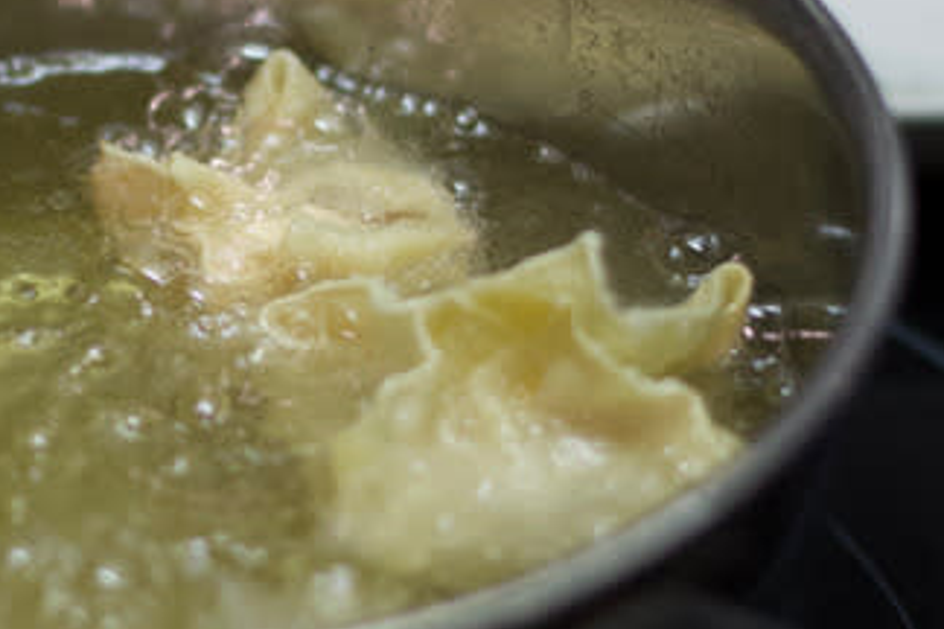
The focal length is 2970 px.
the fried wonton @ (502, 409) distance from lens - 30.3cm
